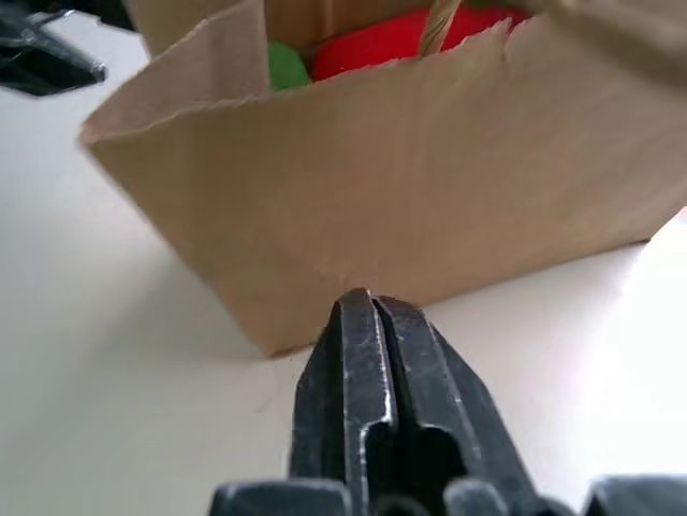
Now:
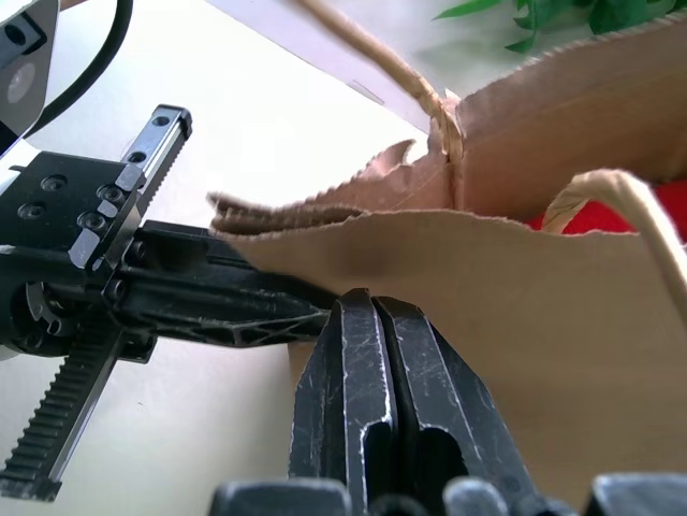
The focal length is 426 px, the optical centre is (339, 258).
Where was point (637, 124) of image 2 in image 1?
out of view
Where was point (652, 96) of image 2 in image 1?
out of view
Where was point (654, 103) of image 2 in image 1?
out of view
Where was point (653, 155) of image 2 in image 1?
out of view
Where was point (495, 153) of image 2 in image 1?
out of view
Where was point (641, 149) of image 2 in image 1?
out of view
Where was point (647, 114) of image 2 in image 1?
out of view
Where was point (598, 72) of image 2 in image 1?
out of view
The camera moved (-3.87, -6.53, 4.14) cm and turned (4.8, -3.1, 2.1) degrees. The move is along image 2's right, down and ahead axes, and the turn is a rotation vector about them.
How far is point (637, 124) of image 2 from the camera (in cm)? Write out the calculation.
Match in image 1: out of view, so can't triangulate
Depth by eye: about 11.5 cm
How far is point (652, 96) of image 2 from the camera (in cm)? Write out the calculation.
Match in image 1: out of view, so can't triangulate
Depth by eye: about 11.0 cm
